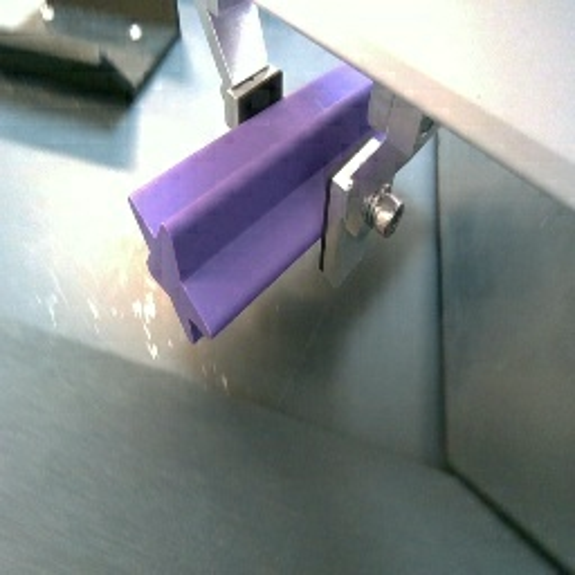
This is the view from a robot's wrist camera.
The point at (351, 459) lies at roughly 11.7 centimeters from the camera.
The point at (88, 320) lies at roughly 16.0 centimeters from the camera.
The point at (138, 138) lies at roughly 22.4 centimeters from the camera.
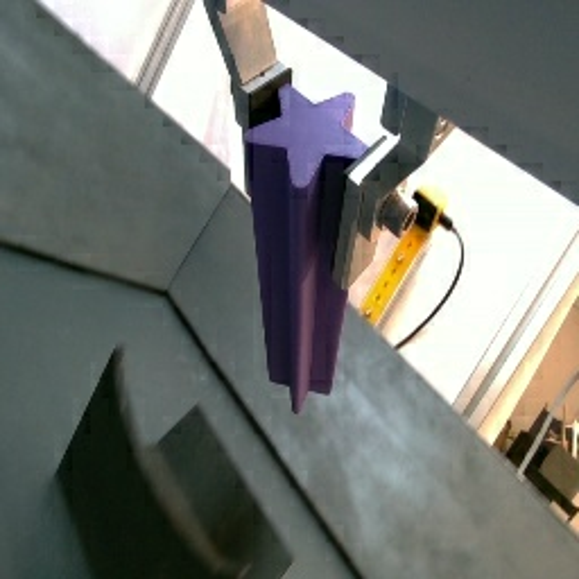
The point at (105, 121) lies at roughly 43.5 centimeters from the camera.
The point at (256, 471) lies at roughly 36.1 centimeters from the camera.
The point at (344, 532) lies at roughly 35.6 centimeters from the camera.
